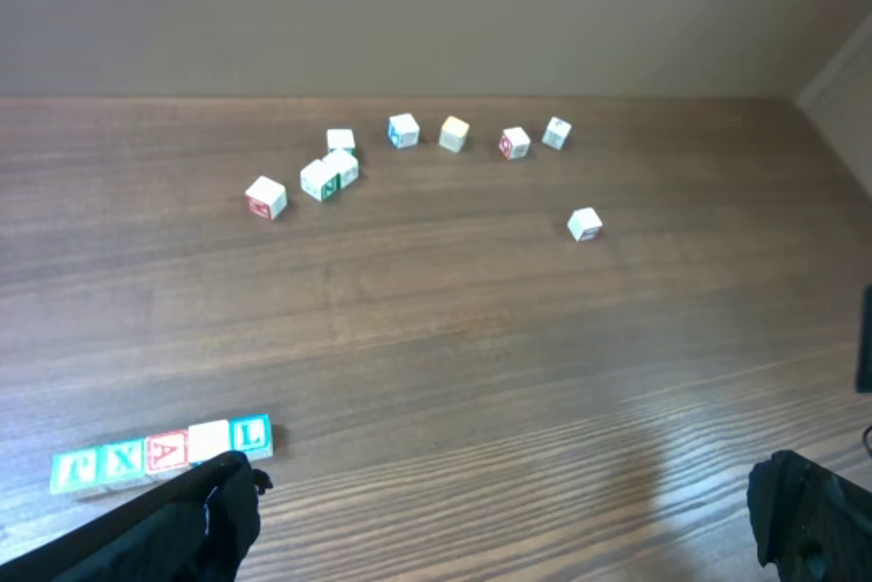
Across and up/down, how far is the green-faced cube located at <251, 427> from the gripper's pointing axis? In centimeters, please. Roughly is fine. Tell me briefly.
Shift 22 cm left and 23 cm down.
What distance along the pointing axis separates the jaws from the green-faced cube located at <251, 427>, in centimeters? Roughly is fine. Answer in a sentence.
The gripper's remaining advance to be level with the green-faced cube located at <251, 427> is 28 cm.
